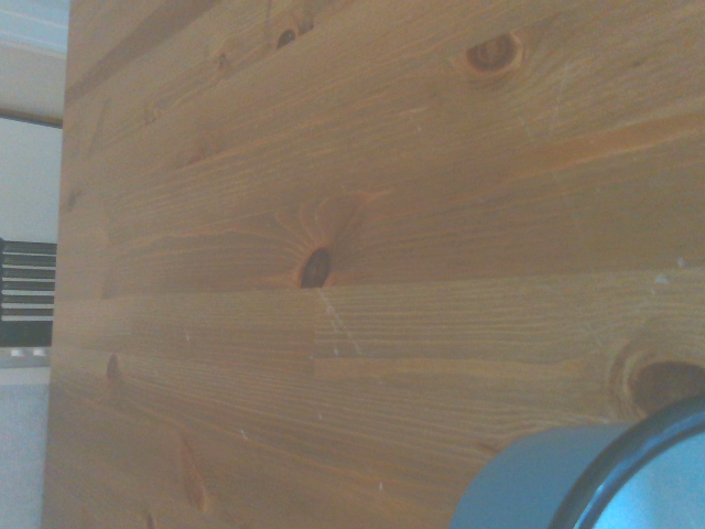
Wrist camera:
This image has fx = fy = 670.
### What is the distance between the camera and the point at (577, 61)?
234 mm

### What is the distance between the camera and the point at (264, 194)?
393 mm

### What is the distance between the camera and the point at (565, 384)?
230 mm

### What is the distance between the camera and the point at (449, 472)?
268 mm

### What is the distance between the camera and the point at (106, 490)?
549 mm

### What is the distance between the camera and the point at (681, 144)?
204 mm

